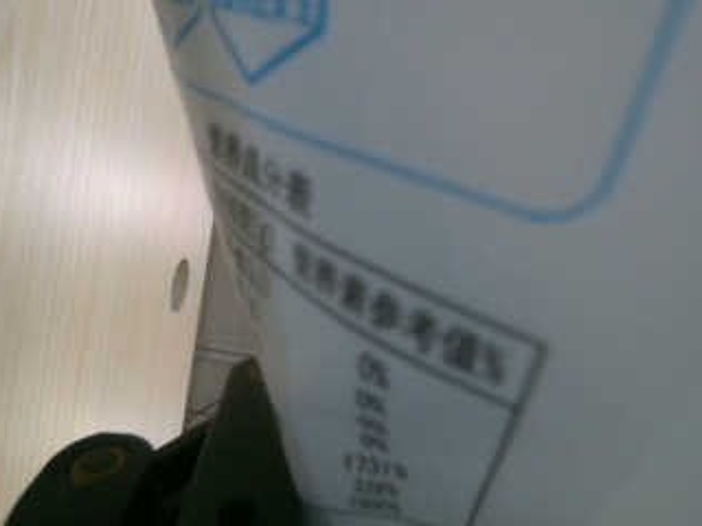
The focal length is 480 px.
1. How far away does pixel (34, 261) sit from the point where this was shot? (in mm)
204 millimeters.
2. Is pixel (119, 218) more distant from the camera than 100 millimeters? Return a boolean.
True
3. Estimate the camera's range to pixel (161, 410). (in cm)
47.0 centimeters.
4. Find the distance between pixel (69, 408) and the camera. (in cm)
26.5 centimeters.
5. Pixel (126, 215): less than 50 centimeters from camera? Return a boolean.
True
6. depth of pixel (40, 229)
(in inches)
8.1 inches.
